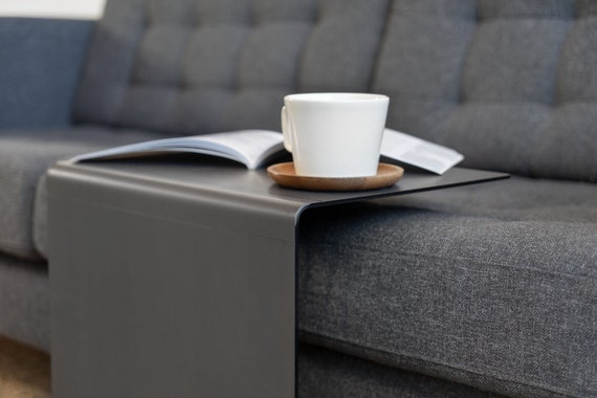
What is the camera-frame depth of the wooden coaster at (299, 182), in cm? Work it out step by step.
Opposite edges: (268, 175), (402, 177)
Real span across the line of sight: about 11.1 cm
Span in the image = sqrt((402 - 268)^2 + (177 - 175)^2) = 134 px
Focal length: about 1550 px
Distance = focal length * real span / span in the image = 1550 * 11.1 / 134 = 128.4 cm
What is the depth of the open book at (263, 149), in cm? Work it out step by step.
Opposite edges: (85, 154), (458, 161)
Real span across the line of sight: about 34.6 cm
Span in the image = sqrt((458 - 85)^2 + (161 - 154)^2) = 373 px
Distance = focal length * real span / span in the image = 1550 * 34.6 / 373 = 143.8 cm
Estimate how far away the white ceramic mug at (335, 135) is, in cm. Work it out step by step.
Opposite edges: (282, 131), (384, 131)
Real span across the line of sight: about 8.4 cm
Span in the image = 384 - 282 = 102 px
Distance = focal length * real span / span in the image = 1550 * 8.4 / 102 = 127.6 cm
